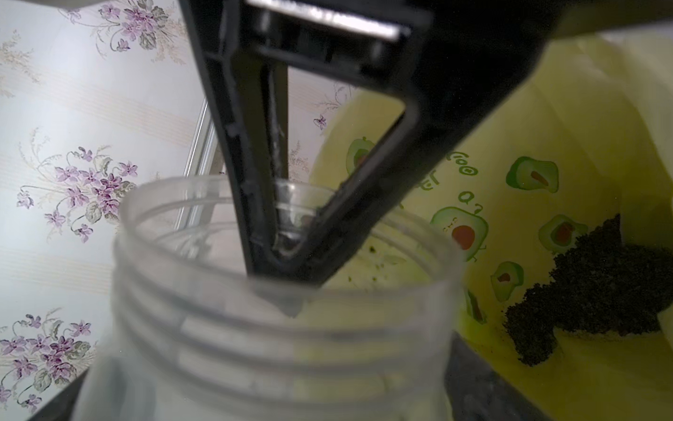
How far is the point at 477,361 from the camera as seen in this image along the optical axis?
8.9 cm

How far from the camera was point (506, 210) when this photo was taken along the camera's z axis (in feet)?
1.156

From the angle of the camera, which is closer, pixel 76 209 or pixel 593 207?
pixel 593 207

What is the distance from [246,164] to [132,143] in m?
0.428

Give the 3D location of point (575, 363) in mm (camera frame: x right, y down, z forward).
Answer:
(218, 131, 350)

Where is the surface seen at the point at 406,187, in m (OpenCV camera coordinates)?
(0.016, -0.005, 0.077)

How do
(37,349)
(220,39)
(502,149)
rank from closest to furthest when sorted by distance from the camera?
1. (220,39)
2. (502,149)
3. (37,349)

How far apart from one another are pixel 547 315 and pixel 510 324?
1.45 inches

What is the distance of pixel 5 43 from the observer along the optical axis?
319 mm

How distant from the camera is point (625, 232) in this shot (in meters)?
0.339

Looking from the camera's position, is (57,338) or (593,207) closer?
(593,207)

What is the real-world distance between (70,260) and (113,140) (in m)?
0.161

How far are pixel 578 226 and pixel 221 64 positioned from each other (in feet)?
1.289

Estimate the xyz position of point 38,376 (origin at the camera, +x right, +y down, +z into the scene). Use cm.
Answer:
(-38.3, 20.1, 37.2)

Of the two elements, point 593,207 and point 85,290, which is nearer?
point 593,207

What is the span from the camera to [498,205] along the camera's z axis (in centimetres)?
35.0

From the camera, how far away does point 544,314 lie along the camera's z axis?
1.283ft

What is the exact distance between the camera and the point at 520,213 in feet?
1.157

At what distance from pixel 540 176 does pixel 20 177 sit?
57.3 centimetres

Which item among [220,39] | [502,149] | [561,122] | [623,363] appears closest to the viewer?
[220,39]

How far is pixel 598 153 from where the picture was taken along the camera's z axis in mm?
254

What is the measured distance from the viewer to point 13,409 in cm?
36.0

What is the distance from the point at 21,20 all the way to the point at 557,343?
2.305ft
